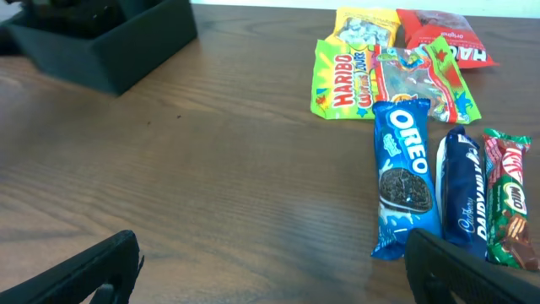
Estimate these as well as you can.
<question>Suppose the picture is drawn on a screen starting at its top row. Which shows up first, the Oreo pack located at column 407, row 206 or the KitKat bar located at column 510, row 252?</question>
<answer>The Oreo pack</answer>
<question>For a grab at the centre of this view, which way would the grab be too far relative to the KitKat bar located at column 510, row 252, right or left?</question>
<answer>Left</answer>
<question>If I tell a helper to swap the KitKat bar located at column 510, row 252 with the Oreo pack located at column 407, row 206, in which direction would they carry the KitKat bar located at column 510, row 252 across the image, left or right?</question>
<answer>Left</answer>
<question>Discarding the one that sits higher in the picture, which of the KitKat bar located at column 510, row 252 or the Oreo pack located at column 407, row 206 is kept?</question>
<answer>The KitKat bar</answer>
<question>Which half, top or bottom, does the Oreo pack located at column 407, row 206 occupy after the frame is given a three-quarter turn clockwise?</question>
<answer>Top</answer>
